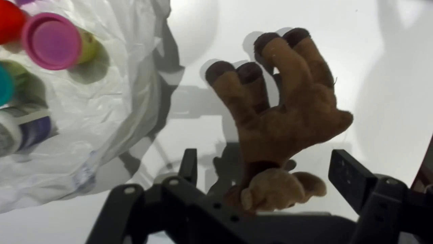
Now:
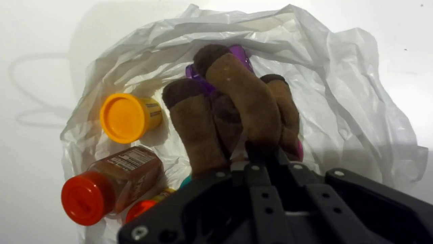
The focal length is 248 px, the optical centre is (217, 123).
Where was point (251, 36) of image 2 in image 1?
out of view
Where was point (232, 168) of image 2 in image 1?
on the gripper
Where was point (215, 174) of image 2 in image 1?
on the gripper
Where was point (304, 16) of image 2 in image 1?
out of view
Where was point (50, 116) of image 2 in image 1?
out of view
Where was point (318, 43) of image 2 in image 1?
out of view
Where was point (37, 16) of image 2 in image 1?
out of view
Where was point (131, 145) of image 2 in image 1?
out of view
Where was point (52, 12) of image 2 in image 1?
out of view
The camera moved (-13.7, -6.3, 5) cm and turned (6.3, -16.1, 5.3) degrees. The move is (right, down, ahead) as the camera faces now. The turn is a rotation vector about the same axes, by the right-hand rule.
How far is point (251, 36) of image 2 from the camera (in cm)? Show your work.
Same point in image 1: out of view, so can't triangulate
Estimated depth ≈ 21.8 cm
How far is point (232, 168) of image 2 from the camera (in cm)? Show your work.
Same point in image 1: it moves with the camera, so can't triangulate
Estimated depth ≈ 14.0 cm
